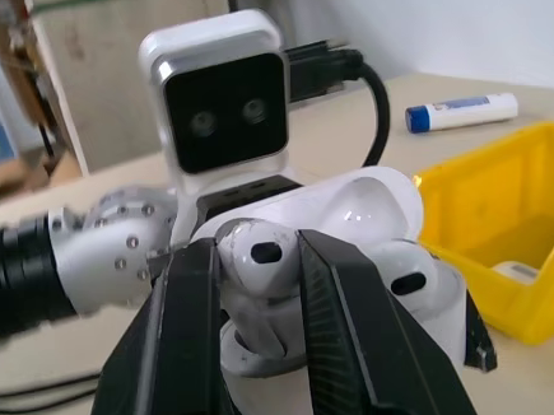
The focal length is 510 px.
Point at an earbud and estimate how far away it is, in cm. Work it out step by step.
Position in the image: (259, 250)
Endpoints: (257, 219), (257, 297)
Size in the image = 297 - 219 = 78 px
True size ≈ 1.6 cm
Depth = focal length × true size / size in the image = 510 × 1.6 / 78 = 10.5 cm
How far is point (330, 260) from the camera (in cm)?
8.0
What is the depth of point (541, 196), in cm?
41.2
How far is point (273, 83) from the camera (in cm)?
17.0
